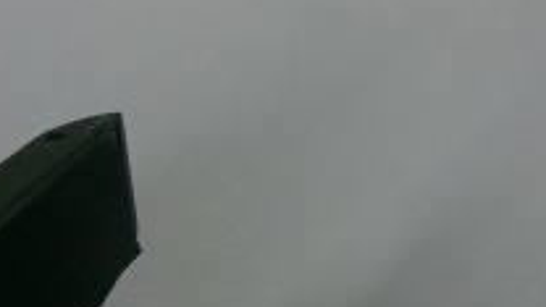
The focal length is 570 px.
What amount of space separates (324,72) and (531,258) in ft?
0.308

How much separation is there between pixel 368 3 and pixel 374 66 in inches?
1.34

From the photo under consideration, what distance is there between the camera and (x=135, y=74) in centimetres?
21.3

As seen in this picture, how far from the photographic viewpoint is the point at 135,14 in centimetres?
23.0

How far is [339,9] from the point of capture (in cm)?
22.1

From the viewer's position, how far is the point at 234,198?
18.1cm

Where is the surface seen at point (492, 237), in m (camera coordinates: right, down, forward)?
(0.065, 0.025, 0.164)

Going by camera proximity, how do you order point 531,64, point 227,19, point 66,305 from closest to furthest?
point 66,305
point 531,64
point 227,19

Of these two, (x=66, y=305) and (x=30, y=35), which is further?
(x=30, y=35)

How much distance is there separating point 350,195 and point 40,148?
0.109m

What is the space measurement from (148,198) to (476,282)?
0.101 metres

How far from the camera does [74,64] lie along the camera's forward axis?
21.8 cm

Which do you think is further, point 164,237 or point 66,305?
point 164,237

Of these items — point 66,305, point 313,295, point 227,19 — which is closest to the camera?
point 66,305

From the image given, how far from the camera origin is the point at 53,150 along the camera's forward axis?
8.2 cm

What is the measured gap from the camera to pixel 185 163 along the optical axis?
7.45 inches

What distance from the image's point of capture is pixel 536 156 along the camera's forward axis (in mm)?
177

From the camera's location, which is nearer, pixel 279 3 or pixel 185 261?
pixel 185 261

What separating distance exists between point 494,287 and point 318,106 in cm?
8.1

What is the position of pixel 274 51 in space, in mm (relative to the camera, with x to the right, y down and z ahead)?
(1, -38, 212)

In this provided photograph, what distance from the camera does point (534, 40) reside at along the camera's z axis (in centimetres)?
20.3

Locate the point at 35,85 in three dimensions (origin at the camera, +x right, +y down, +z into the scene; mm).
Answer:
(-83, -25, 214)

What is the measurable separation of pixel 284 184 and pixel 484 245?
0.206ft
